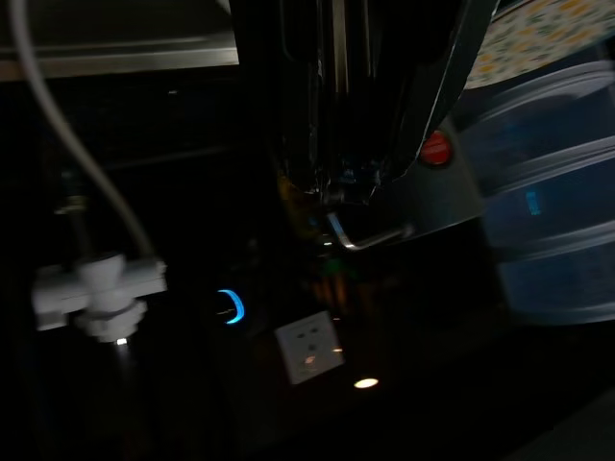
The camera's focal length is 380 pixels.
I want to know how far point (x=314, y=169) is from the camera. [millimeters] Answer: I'd estimate 87 mm.
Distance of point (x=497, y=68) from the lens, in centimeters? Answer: Roughly 43.4 cm.
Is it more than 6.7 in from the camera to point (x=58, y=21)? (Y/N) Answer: Y
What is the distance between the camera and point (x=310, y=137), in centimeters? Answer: 7.7 cm or so.
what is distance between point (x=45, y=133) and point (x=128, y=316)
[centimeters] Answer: About 23.1 cm apart.
